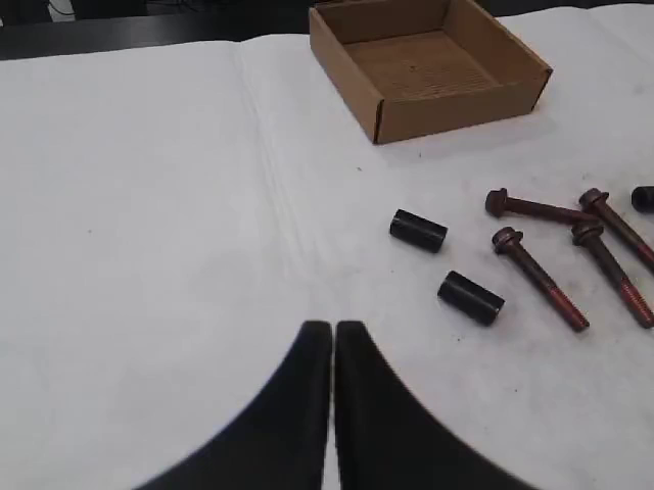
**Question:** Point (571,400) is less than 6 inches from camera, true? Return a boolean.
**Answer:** false

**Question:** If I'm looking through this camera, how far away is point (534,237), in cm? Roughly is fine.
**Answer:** I'd say 34 centimeters.

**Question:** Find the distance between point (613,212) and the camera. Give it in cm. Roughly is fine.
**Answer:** 34 centimeters.

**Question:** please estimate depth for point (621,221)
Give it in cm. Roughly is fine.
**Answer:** About 34 centimeters from the camera.

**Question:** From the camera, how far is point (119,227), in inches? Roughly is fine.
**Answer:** Close to 13 inches.

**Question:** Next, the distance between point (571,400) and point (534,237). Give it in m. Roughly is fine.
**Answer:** About 0.11 meters.

